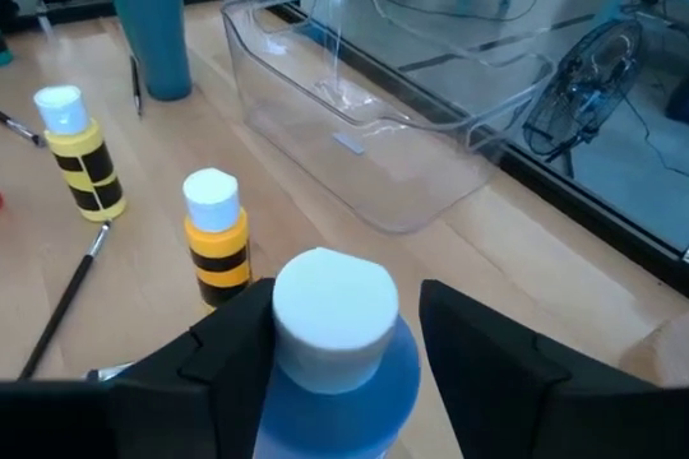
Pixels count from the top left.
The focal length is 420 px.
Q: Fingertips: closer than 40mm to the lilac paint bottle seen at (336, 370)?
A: yes
